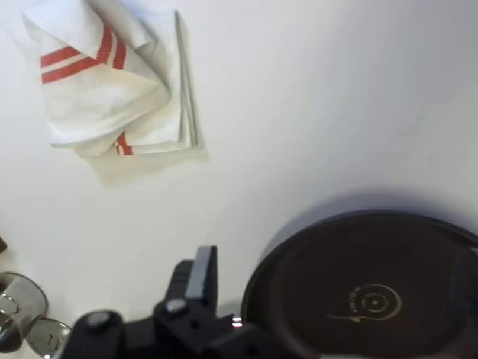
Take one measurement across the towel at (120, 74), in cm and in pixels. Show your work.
Physical size: about 14.1 cm
Endpoints: (40, 82), (188, 68)
Apparent size = sqrt((188 - 40)^2 + (82 - 68)^2) = 149 px
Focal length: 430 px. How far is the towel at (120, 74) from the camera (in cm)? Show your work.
Distance = focal length * physical size / apparent size = 430 * 14.1 / 149 = 40.7 cm
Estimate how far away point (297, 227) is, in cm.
50.4
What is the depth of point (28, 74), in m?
0.470
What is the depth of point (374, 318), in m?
0.526
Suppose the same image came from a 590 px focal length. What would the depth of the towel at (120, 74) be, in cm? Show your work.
Distance = focal length * physical size / apparent size = 590 * 14.1 / 149 = 55.8 cm
